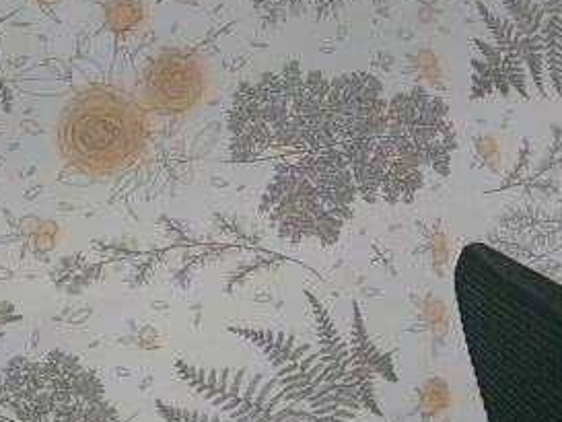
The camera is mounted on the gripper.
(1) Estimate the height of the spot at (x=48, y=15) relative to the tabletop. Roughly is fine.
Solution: 0 centimetres
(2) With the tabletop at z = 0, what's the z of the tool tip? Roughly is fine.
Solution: 21 centimetres
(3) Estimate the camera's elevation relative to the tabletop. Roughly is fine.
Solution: 35 centimetres
